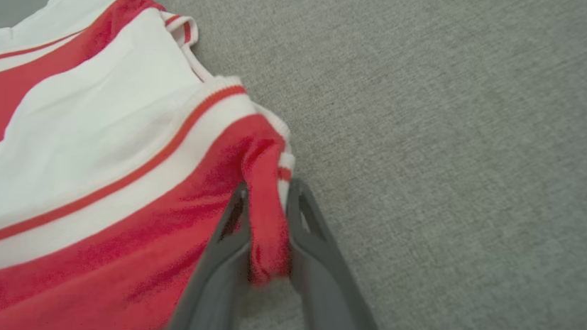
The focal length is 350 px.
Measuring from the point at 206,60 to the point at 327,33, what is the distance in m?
0.06

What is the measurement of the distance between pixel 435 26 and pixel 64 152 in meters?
0.17

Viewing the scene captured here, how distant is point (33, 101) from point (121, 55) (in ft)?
0.17

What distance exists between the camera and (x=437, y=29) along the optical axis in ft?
0.50

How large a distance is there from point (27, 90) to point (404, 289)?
0.21 meters

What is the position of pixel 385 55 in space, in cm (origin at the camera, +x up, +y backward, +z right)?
(4.7, -15.2, 3.8)

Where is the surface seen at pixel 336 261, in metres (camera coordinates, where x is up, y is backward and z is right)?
(-0.019, -0.072, 0.009)

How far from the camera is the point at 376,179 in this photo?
0.400 feet

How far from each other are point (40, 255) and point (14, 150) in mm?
65

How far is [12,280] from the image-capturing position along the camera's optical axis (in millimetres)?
109

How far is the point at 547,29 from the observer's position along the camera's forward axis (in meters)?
0.14

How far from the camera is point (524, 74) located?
133 mm

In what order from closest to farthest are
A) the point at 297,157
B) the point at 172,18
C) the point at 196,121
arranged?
the point at 196,121 → the point at 297,157 → the point at 172,18

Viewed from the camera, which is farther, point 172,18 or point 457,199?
point 172,18

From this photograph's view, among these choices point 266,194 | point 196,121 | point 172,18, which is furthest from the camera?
point 172,18

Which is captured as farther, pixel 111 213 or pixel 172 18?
pixel 172 18

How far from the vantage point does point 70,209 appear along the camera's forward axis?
119 mm

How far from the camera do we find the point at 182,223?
0.367 ft

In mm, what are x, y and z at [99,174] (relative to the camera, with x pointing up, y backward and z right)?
(-4, -124, -73)

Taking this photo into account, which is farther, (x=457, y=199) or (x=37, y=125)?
(x=37, y=125)

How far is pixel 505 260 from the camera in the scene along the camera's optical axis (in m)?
0.10

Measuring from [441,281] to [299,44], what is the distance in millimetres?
116

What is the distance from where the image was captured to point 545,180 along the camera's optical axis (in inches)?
4.38
